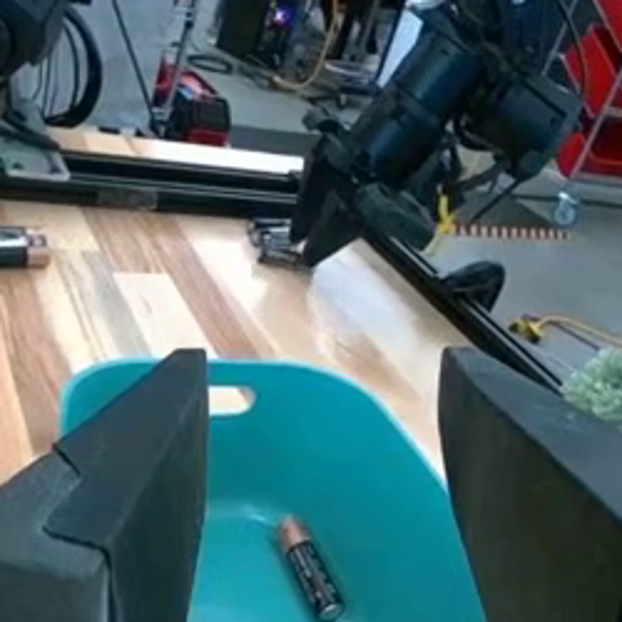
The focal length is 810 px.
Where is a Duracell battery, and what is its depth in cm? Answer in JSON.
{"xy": [317, 588], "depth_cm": 34.6}
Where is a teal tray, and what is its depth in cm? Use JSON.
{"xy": [317, 459], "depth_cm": 37.8}
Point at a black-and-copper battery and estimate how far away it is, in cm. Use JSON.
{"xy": [13, 245], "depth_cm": 54.0}
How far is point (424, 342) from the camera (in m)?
0.610
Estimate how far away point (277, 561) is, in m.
0.366
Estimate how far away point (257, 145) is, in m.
3.487
